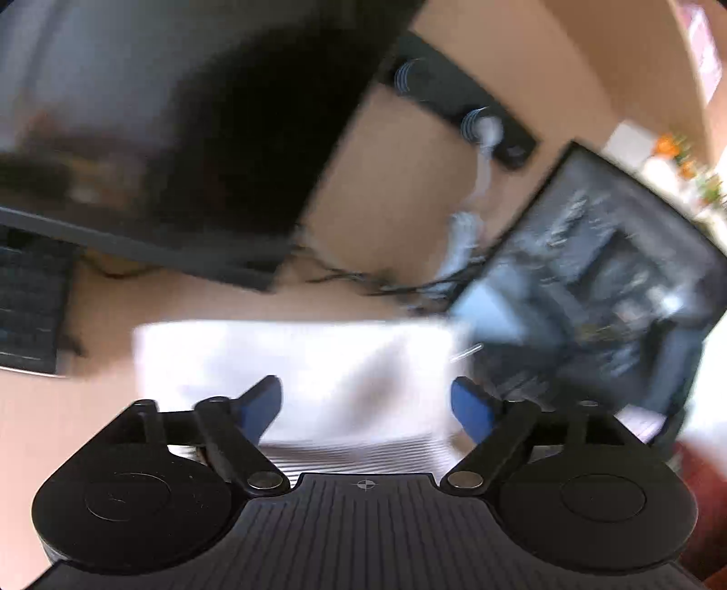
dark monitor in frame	yes
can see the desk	yes
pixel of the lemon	lemon not visible
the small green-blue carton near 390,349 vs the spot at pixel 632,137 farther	small green-blue carton not found
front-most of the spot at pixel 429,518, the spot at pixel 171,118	the spot at pixel 429,518
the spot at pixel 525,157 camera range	49.4 centimeters
